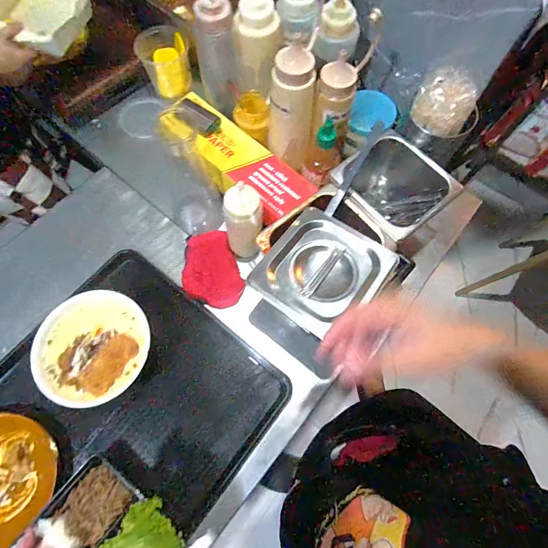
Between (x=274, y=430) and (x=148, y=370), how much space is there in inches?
9.09

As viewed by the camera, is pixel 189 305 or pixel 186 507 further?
pixel 189 305

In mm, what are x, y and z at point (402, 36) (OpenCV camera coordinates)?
(242, -445, 621)

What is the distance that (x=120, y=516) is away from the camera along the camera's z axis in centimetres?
49.3

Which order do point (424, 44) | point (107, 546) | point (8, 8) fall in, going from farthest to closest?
point (8, 8), point (424, 44), point (107, 546)

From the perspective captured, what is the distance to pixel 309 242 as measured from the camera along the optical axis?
1.688 ft

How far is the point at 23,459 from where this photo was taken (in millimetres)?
514

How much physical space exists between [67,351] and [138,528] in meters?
0.284

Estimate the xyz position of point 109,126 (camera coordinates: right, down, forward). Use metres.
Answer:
(-0.390, -0.350, 0.784)

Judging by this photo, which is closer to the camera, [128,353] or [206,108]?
[128,353]

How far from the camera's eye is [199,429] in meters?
0.538

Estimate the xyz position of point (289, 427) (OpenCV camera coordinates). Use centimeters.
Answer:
(2.5, 25.8, 55.8)

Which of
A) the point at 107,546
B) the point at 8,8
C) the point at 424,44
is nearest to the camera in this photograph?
the point at 107,546

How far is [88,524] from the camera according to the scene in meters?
0.487

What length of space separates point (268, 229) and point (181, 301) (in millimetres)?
209

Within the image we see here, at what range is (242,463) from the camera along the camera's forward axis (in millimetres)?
538

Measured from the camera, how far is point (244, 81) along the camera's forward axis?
630mm

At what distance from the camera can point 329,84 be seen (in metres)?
0.525

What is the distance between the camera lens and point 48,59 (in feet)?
2.240

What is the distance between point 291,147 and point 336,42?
0.582 ft

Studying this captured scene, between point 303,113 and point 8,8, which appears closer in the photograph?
point 303,113

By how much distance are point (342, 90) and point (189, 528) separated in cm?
70.8

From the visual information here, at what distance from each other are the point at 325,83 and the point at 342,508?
0.579 m
